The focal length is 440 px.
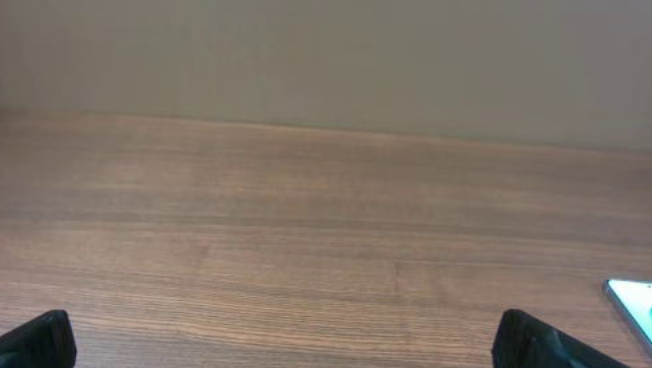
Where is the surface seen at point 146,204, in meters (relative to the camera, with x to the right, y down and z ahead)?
(-0.185, 0.021, 0.430)

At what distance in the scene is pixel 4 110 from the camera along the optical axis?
0.597 meters

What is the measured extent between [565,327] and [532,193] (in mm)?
210

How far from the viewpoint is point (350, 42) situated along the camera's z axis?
1.914ft

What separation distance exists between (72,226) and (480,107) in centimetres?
54.1

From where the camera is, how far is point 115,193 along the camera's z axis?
43.9 centimetres

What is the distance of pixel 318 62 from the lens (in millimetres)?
596

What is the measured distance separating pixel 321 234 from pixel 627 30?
1.624 ft

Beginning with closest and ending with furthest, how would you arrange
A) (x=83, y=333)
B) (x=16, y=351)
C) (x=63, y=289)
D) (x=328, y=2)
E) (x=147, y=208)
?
(x=16, y=351), (x=83, y=333), (x=63, y=289), (x=147, y=208), (x=328, y=2)

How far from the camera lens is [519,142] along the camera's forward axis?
65.0 cm

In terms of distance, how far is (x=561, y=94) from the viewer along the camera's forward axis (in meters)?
0.630

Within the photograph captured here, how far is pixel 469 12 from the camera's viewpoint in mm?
569

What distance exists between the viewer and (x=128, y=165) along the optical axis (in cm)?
49.5

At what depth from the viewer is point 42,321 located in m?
0.079

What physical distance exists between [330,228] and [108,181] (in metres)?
0.250

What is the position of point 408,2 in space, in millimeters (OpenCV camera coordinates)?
(104, -232, 559)

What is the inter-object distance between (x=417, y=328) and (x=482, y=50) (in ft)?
1.365

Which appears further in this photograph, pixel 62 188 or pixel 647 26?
pixel 647 26

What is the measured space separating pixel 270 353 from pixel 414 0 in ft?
1.522

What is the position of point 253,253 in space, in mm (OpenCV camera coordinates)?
(-65, 62, 381)

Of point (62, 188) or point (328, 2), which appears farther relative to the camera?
point (328, 2)

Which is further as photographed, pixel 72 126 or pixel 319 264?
pixel 72 126

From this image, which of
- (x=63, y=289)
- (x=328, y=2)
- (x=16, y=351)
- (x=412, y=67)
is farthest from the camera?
(x=412, y=67)
